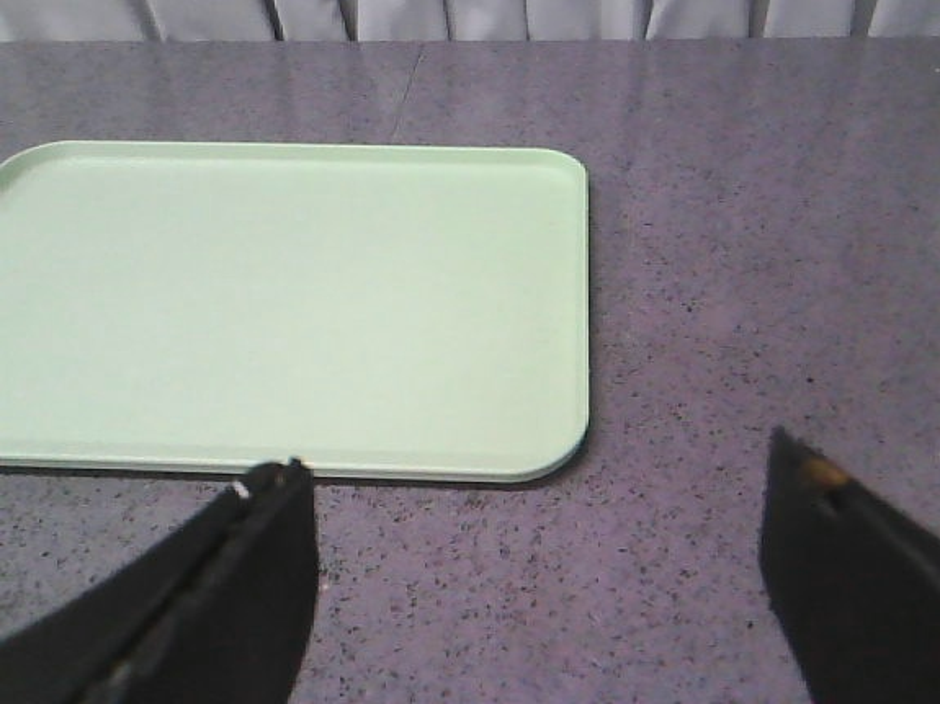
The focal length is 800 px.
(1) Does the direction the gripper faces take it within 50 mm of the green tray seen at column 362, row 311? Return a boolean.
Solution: False
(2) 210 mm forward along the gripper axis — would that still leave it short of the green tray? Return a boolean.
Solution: True
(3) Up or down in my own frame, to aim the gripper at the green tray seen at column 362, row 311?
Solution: Down
